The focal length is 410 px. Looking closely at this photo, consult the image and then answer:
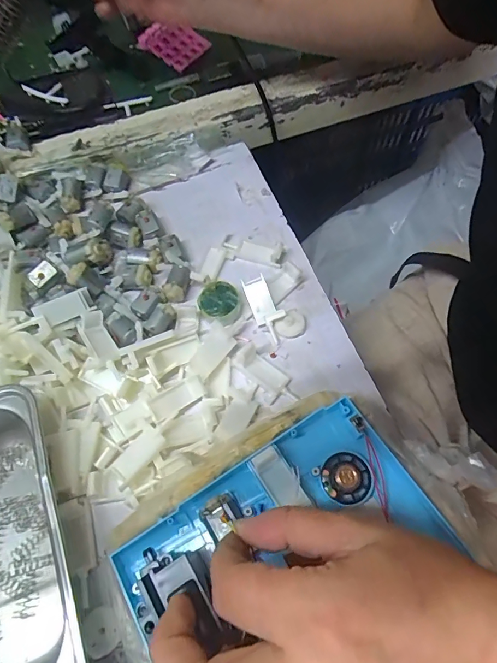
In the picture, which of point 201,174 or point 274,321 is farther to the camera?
point 201,174

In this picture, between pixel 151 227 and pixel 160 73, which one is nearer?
pixel 151 227

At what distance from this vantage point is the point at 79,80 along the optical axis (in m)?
0.459

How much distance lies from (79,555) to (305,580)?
164 mm

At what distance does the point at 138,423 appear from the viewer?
0.909ft

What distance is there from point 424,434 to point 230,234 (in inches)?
9.49

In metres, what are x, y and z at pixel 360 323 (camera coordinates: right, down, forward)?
(0.116, -0.008, 0.425)

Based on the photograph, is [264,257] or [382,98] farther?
[382,98]

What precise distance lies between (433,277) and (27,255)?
37.7cm

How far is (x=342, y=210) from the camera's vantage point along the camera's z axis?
743mm

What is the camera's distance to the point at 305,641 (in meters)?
0.139

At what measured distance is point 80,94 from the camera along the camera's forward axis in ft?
1.439

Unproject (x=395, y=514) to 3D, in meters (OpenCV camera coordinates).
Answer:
(0.083, 0.103, 0.230)

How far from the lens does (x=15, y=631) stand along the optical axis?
0.234 m

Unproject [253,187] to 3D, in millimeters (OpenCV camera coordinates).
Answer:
(5, -137, 390)

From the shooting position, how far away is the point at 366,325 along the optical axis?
0.410 meters

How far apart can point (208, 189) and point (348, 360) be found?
0.212 meters

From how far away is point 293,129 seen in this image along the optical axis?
1.515 feet

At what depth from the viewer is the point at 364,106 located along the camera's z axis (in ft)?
1.537

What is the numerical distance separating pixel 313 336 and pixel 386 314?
12.2 centimetres

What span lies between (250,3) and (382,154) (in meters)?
0.755

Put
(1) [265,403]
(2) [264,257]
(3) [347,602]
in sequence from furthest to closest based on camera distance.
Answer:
(2) [264,257]
(1) [265,403]
(3) [347,602]

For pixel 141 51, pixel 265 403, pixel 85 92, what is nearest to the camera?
pixel 265 403
